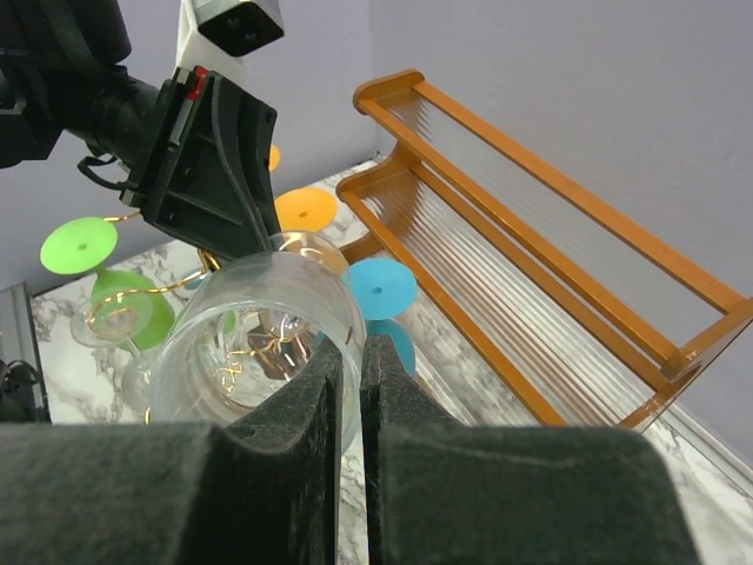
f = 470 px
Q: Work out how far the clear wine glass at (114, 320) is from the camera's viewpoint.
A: 0.423 m.
